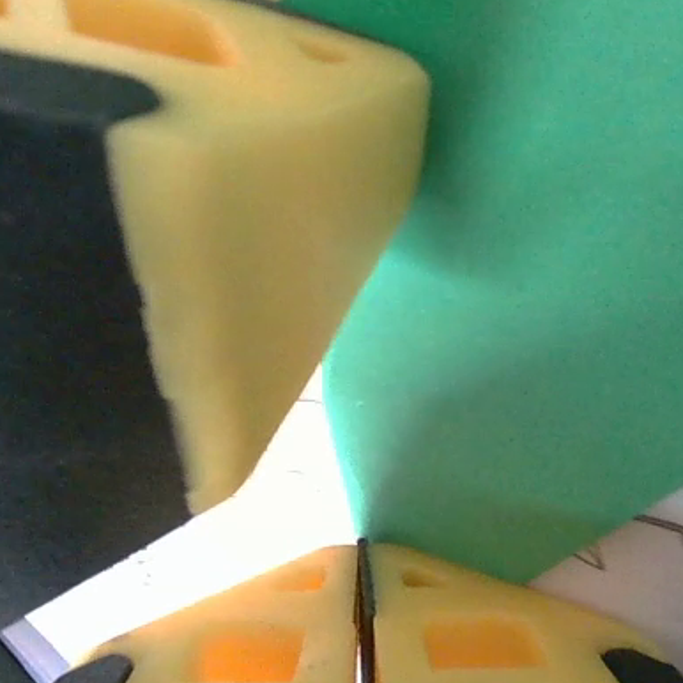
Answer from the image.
Question: Operator check: the plain bright-green paper sheet at (x=652, y=257) left or right of TCP?
Answer: right

Question: In the gripper's camera frame: up or down to point at the plain bright-green paper sheet at (x=652, y=257)?
Answer: up

